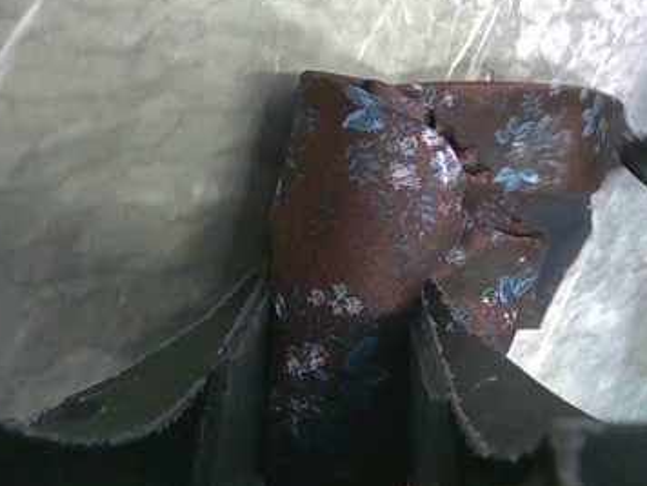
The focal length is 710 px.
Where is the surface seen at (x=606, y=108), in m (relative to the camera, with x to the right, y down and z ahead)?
(0.083, -0.039, 0.200)

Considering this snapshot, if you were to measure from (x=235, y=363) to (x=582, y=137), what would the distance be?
0.137m

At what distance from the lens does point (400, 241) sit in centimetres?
12.3

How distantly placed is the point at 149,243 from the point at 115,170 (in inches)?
0.68

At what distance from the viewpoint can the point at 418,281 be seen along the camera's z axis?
0.126 metres

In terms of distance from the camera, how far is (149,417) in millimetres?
76

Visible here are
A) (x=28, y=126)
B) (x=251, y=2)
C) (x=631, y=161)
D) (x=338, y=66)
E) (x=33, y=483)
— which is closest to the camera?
(x=33, y=483)

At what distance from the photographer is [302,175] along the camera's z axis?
12.8cm

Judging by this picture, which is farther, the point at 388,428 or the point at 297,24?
the point at 297,24

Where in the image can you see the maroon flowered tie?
(422, 164)

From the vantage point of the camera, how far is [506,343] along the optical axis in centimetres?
17.8

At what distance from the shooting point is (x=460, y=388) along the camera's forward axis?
0.085 metres

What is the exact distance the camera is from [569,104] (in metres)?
0.187

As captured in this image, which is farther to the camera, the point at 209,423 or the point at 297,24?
the point at 297,24

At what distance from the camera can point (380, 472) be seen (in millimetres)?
124

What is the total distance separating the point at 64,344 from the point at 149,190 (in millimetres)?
32

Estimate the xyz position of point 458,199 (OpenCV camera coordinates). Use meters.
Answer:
(0.025, -0.008, 0.132)
